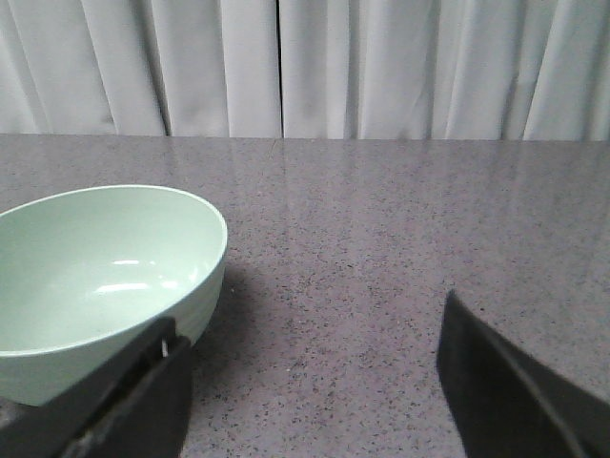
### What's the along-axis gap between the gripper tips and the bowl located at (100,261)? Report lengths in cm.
27.8cm.

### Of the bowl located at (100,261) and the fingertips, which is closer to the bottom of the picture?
The fingertips.

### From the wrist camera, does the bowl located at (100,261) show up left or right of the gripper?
Left.

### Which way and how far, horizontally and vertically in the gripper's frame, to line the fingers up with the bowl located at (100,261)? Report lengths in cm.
Left: 18.3cm, down: 11.2cm.

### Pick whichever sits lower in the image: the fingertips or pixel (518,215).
The fingertips.

